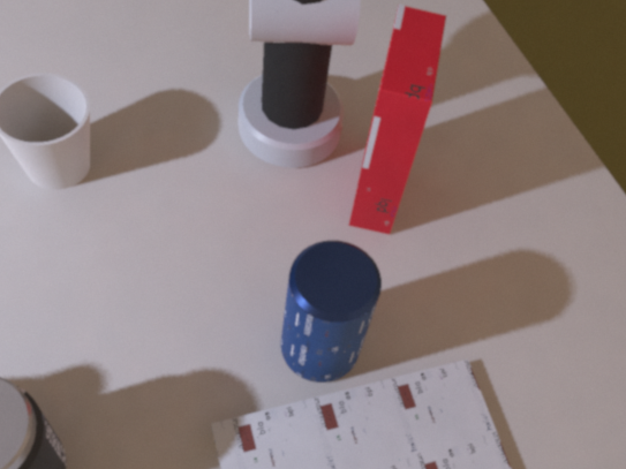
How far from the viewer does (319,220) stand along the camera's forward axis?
0.71 m

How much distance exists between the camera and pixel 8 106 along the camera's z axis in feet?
2.21

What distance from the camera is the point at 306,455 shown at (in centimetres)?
59.1

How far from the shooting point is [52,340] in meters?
0.63

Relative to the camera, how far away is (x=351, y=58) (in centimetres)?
82.7

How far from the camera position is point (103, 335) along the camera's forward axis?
0.64 meters

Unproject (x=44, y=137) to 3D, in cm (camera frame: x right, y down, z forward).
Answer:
(-24.2, -8.8, 72.3)

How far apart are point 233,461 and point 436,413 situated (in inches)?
6.43

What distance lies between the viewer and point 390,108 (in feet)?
1.88

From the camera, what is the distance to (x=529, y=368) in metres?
0.65

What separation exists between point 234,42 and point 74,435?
0.43 meters

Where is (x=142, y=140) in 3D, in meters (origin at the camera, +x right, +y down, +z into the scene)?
(-0.160, -0.089, 0.746)

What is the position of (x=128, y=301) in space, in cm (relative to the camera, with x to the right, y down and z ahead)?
(-15.3, 5.6, 65.7)

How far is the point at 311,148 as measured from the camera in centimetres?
72.0
